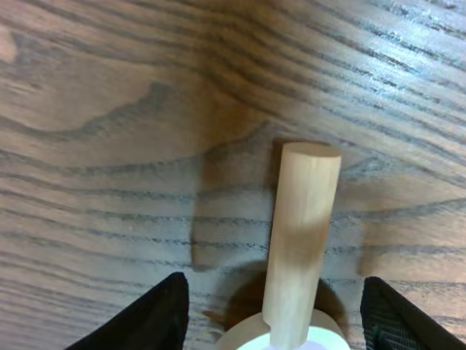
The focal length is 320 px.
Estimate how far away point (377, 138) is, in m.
0.09
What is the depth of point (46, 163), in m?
0.10
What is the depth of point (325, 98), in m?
0.09
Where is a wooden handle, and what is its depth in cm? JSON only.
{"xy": [311, 159], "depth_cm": 7.6}
